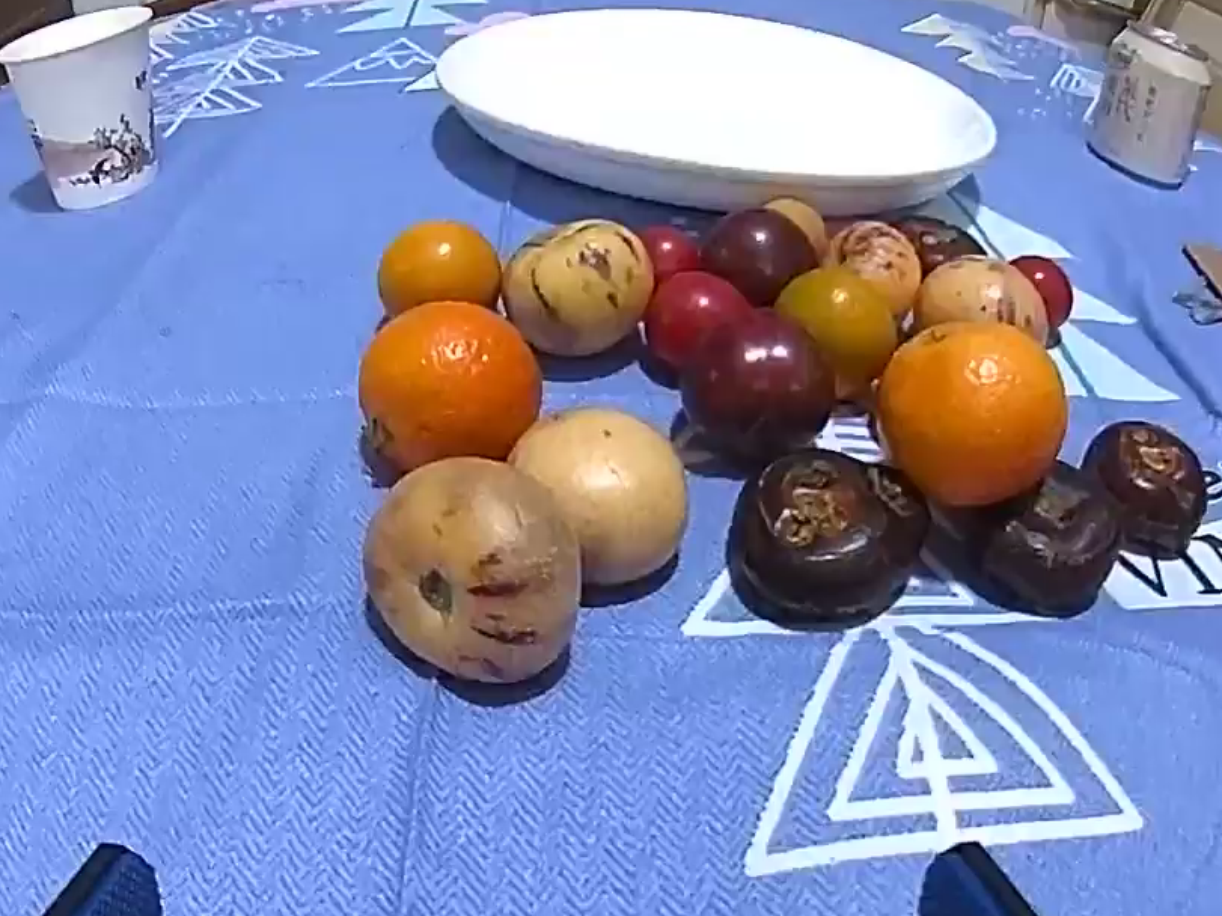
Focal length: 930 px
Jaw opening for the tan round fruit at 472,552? 44 millimetres
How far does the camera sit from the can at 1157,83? 374 millimetres
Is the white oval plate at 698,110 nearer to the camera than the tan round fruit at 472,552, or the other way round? The tan round fruit
